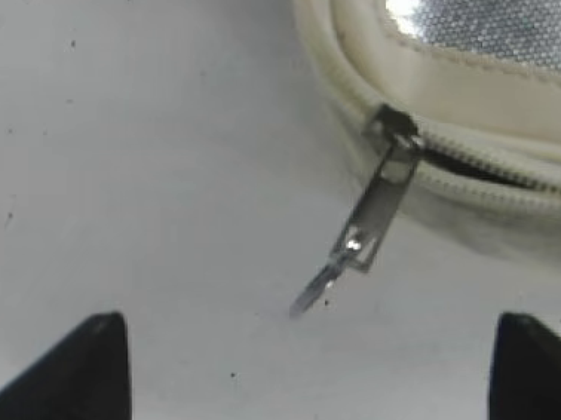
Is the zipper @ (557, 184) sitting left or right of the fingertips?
Right, judging by the image.
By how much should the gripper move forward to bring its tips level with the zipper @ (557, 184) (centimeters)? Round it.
It's 2cm.
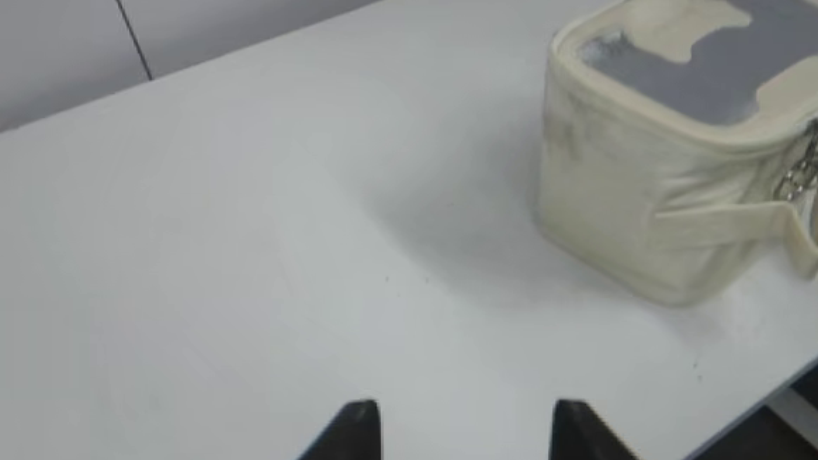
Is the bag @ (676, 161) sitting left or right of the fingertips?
Right, judging by the image.
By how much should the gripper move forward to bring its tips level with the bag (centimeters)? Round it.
It's 26cm.
